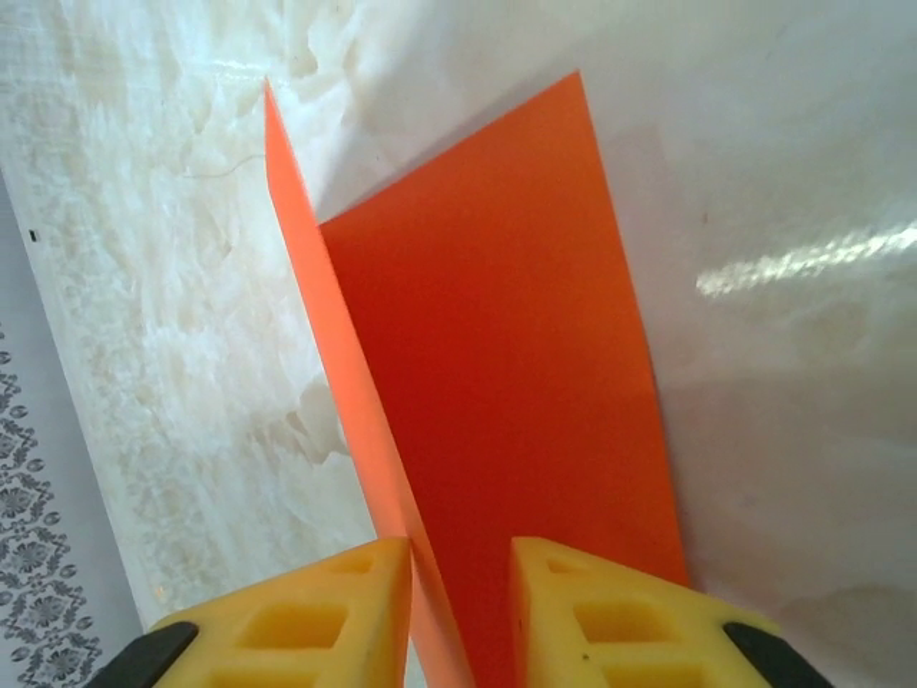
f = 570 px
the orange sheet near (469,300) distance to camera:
118 millimetres
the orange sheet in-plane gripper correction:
Right by 2 millimetres, up by 30 millimetres
